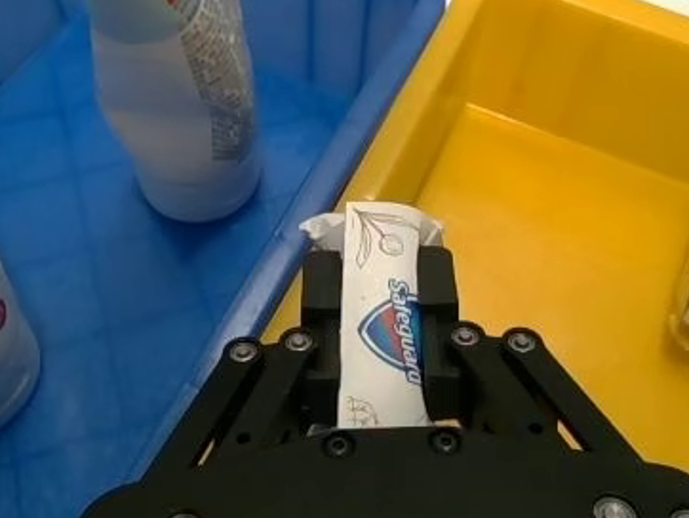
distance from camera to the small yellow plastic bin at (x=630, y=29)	25.2 cm
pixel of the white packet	(x=375, y=239)
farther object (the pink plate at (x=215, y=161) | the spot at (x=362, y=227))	Not in frame
